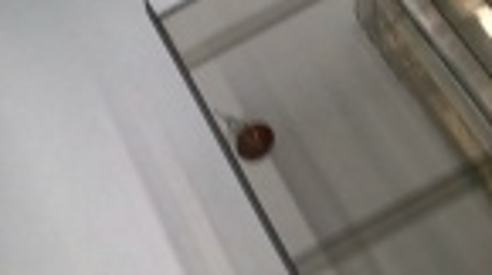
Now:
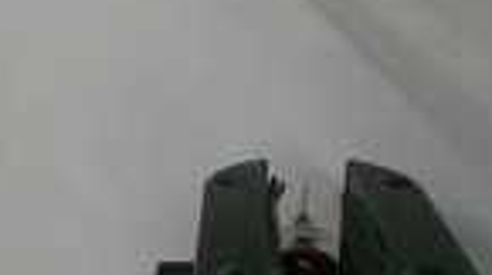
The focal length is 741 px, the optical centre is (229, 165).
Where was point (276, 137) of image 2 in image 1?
out of view
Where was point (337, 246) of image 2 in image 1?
out of view
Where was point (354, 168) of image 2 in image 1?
out of view
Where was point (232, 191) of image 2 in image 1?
out of view
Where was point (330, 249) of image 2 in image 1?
out of view
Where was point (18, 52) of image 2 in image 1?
out of view
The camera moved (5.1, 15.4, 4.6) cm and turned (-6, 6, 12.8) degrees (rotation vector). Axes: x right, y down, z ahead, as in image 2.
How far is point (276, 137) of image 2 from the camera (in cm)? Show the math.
Same point in image 1: out of view, so can't triangulate
Estimated depth ≈ 12.9 cm
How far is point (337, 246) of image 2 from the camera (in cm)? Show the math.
Same point in image 1: out of view, so can't triangulate
Estimated depth ≈ 9.4 cm
